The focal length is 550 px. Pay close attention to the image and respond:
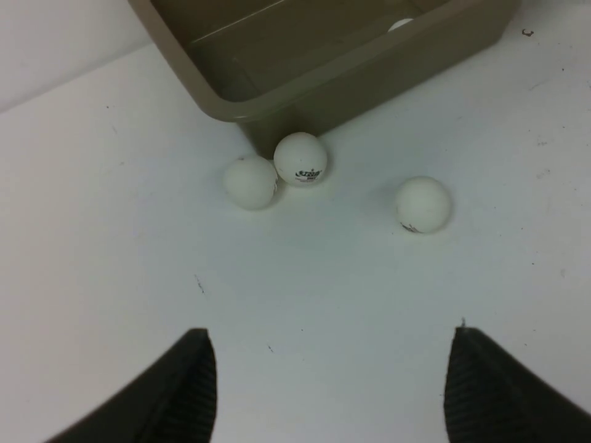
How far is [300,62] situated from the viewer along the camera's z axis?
1.633 ft

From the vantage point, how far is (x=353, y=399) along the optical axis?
1.099 ft

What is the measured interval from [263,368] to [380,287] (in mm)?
94

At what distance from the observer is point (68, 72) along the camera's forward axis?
0.513 meters

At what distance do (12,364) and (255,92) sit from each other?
0.278m

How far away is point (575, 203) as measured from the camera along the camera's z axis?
39.2 centimetres

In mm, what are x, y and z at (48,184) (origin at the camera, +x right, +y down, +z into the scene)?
(-197, -30, 457)

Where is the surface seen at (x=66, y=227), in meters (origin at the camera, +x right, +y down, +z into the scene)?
(-0.173, 0.005, 0.431)

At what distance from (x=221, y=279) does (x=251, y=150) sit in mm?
117

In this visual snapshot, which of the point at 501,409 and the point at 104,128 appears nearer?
the point at 501,409

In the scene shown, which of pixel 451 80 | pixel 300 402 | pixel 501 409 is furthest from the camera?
pixel 451 80

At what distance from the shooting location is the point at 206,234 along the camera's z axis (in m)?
0.413

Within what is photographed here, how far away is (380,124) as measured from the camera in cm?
45.2

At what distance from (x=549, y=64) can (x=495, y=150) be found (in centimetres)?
11.0

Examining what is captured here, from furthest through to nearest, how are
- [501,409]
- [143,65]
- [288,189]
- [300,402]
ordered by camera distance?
1. [143,65]
2. [288,189]
3. [300,402]
4. [501,409]

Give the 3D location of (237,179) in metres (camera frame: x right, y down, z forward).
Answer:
(-0.040, -0.030, 0.393)

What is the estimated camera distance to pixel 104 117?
1.611ft

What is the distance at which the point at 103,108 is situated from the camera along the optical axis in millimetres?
497

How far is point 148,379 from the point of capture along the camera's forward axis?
0.302ft

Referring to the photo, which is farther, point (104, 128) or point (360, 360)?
point (104, 128)

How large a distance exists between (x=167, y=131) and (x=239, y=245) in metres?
0.134

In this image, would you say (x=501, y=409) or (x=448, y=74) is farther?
(x=448, y=74)

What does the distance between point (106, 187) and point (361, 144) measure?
204 mm
